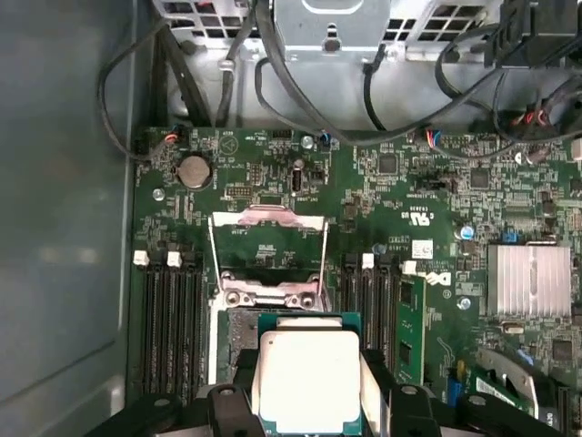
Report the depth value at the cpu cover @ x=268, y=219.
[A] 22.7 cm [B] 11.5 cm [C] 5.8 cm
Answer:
[A] 22.7 cm
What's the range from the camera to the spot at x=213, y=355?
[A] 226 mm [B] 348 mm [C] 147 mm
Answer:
[A] 226 mm
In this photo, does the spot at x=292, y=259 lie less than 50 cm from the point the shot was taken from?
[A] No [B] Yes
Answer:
[B] Yes
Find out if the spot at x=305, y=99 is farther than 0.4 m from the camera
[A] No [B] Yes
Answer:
[A] No
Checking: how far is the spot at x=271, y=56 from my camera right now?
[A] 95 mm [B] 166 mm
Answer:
[B] 166 mm
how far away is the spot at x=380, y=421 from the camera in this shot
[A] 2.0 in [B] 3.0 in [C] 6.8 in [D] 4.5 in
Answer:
[D] 4.5 in
